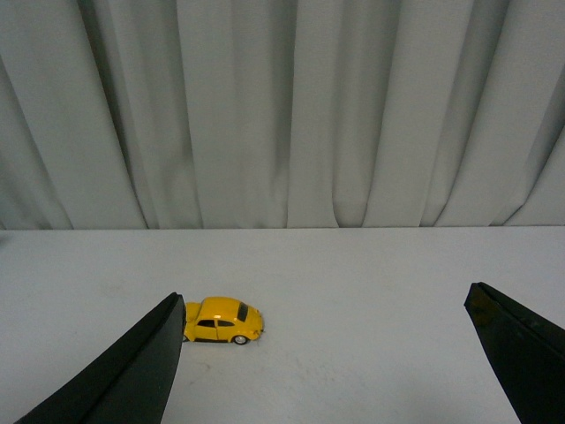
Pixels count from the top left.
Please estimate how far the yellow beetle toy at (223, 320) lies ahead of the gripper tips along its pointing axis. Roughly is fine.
8 in
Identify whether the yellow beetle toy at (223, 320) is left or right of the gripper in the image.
left
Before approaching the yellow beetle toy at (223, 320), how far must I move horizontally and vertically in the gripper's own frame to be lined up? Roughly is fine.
3 in to the left, 9 in down
